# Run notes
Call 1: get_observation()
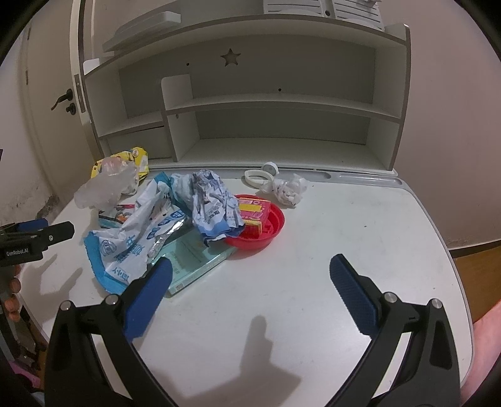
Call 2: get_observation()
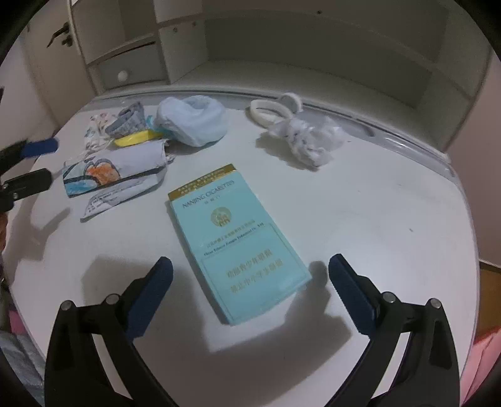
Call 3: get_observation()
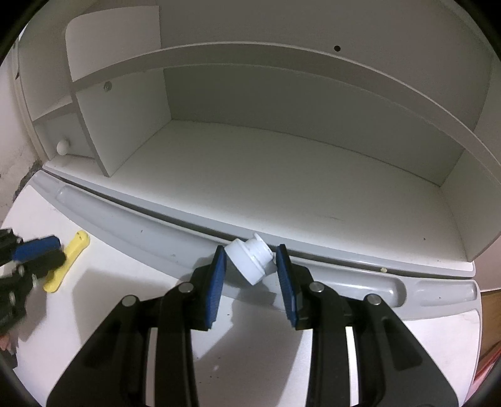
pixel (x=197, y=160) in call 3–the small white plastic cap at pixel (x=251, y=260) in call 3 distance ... 132 millimeters.
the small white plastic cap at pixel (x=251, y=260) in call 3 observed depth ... 108 millimeters.
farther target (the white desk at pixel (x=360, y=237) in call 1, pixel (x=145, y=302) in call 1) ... The white desk at pixel (x=360, y=237) in call 1.
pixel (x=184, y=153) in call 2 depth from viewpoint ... 159 millimeters.
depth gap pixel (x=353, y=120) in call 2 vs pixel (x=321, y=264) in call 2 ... 74 millimeters.
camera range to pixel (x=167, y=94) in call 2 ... 224 millimeters.
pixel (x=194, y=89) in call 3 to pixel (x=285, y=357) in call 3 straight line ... 288 millimeters.
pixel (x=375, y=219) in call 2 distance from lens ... 124 millimeters.
